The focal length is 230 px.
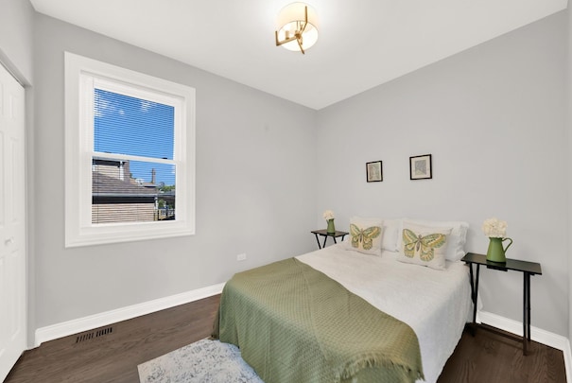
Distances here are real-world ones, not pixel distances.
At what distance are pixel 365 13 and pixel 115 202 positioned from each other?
295 cm

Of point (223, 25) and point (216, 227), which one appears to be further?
point (216, 227)

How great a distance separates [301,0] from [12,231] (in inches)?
108

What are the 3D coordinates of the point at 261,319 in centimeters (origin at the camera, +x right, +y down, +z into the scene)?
(-17, 85, 153)

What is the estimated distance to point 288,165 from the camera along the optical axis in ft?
12.4

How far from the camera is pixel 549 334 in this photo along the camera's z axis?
201 cm

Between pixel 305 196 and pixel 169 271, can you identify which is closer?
pixel 169 271

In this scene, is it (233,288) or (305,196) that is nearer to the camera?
(233,288)

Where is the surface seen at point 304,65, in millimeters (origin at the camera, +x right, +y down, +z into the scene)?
(217, -1478, 2790)

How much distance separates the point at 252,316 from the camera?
5.29 feet

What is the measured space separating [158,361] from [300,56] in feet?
10.2

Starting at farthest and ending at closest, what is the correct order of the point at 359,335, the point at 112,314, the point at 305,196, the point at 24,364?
the point at 305,196, the point at 112,314, the point at 24,364, the point at 359,335

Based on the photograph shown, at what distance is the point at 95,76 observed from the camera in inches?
88.9

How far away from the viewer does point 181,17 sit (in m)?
2.04

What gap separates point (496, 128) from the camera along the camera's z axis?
2.32 meters

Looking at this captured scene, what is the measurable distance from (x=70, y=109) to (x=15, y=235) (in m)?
1.15

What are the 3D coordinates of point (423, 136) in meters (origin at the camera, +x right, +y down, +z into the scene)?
(1.63, -0.65, 2.84)

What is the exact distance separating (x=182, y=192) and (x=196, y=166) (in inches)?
13.8

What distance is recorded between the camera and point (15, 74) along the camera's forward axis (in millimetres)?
1677

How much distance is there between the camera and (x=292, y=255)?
3.80m

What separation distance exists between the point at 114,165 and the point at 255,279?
1891 mm

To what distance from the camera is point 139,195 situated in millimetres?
2552

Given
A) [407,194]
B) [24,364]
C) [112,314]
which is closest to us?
[24,364]
